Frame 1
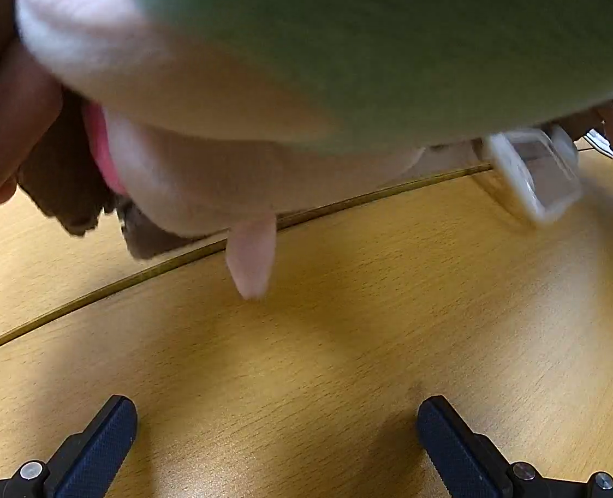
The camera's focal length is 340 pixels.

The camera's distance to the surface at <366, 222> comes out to 0.181 m.
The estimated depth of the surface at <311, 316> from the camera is 0.138 m.
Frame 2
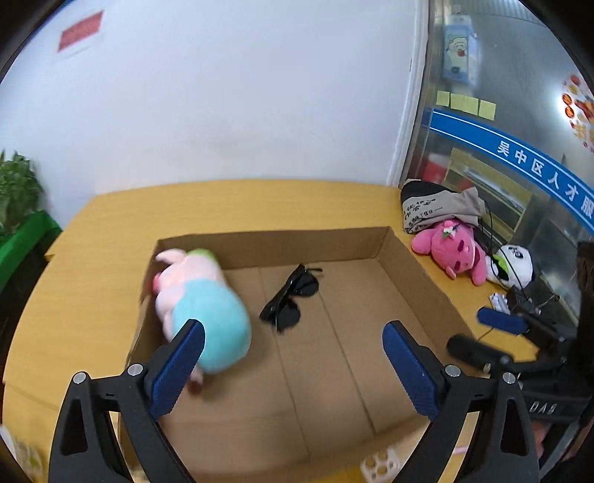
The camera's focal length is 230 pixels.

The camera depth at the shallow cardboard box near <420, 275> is 0.367 m.
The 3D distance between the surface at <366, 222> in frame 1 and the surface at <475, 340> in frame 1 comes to 0.084 m.
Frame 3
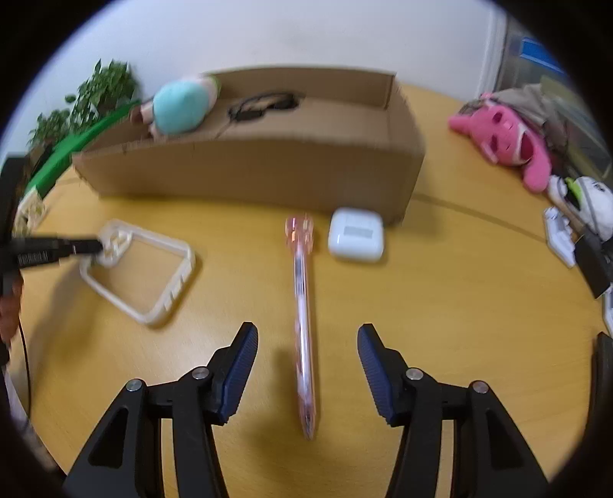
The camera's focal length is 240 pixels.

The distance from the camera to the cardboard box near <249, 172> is 0.178 m.
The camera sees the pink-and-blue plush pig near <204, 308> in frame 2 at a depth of 0.222 m.
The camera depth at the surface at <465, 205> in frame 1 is 0.204 m.
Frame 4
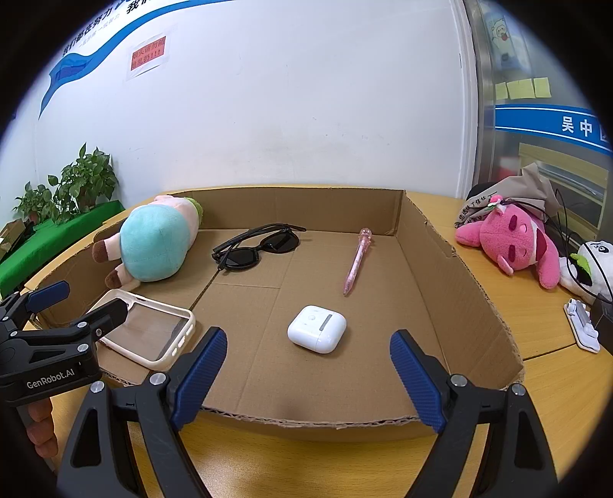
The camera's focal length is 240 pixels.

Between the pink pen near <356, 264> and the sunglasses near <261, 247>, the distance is 0.149 m.
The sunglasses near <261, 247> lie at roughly 0.359 m from the camera.
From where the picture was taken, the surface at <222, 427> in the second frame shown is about 0.200 m away.
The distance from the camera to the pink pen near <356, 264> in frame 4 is 0.303 m.
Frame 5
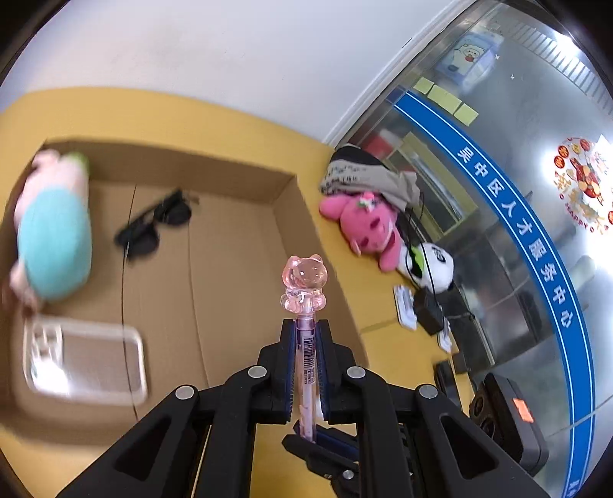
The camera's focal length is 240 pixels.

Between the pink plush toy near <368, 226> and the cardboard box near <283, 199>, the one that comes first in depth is the cardboard box.
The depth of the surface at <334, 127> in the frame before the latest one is 0.763 m.
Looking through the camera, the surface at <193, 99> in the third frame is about 0.269 m away.
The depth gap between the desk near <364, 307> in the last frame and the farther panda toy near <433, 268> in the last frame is 0.118 m.
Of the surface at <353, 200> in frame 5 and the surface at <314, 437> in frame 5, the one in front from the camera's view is the surface at <314, 437> in frame 5.
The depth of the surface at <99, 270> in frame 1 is 0.149 m.
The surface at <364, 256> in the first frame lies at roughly 0.163 m from the camera.
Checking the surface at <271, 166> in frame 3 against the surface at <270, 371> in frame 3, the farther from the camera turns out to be the surface at <271, 166> in frame 3.
